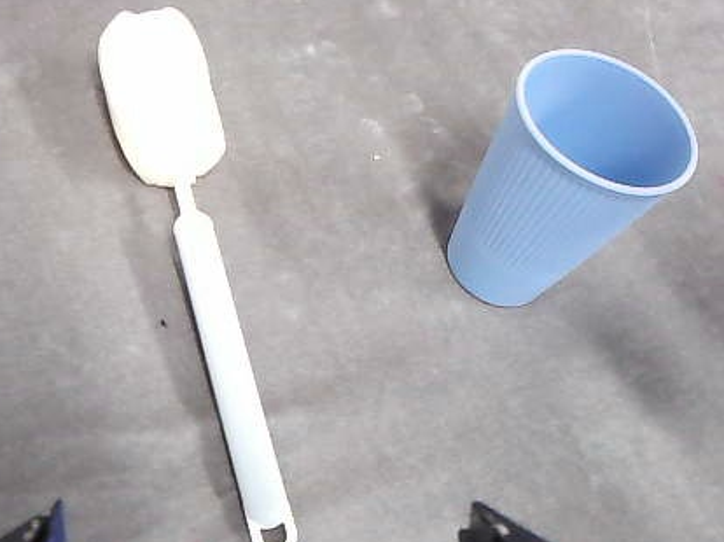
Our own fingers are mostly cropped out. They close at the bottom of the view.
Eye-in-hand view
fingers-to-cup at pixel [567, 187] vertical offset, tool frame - Up: 1.1 inches.
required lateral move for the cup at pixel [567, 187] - Right.
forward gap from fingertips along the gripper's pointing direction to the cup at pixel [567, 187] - 8.5 inches.
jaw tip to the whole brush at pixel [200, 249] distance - 10.0 inches.
